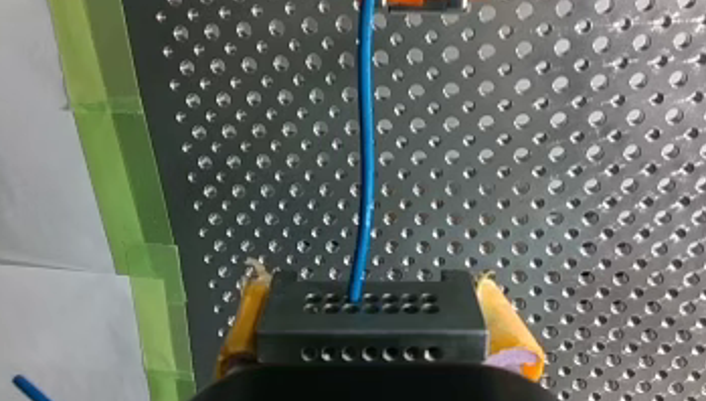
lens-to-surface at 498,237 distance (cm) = 37.9
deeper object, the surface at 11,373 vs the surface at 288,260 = surface at 11,373
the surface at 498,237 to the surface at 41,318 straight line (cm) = 35.7
